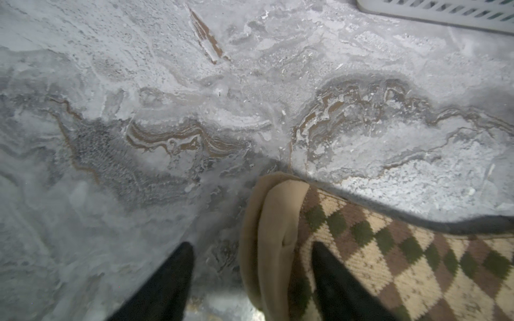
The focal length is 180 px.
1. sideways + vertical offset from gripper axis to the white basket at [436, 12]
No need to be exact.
right: 6in; up: 5in
